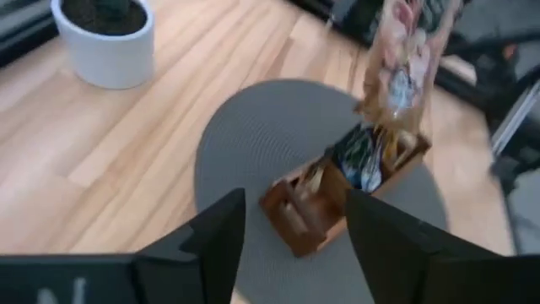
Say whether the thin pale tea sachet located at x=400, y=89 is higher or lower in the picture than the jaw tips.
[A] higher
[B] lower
A

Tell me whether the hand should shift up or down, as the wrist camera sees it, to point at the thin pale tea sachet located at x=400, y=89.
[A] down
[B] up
B

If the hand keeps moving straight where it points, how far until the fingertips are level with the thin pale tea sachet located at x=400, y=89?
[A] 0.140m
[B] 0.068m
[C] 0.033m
A

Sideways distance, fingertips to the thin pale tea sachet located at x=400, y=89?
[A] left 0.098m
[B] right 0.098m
B

